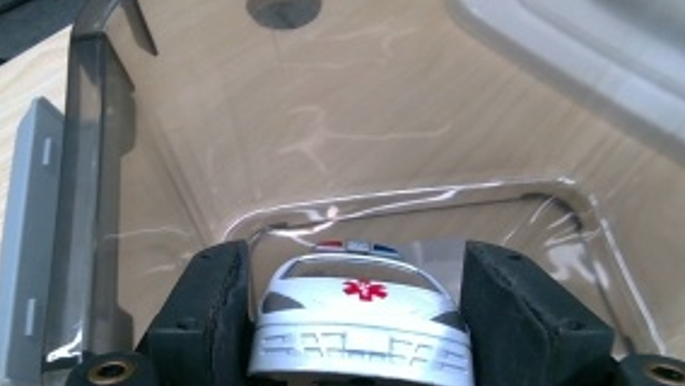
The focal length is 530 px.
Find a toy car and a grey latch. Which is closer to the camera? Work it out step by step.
Toy car: at (363, 367), depth ≈ 8.9 cm
Grey latch: at (27, 227), depth ≈ 14.2 cm
Compare the depths: 8.9 < 14.2
Closer to the camera: toy car
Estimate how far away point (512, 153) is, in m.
0.288
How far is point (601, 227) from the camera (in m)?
0.266
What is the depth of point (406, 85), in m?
0.311
